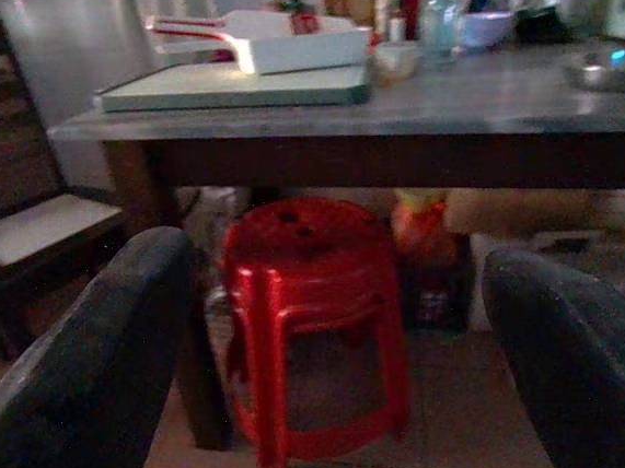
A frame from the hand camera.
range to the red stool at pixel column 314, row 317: 73.1 centimetres
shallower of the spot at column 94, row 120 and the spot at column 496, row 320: the spot at column 496, row 320
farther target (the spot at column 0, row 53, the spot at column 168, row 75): the spot at column 0, row 53
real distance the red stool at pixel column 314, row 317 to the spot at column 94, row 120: 43.5 centimetres
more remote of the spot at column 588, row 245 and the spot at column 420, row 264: the spot at column 420, row 264
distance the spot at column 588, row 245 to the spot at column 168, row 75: 93.3 centimetres
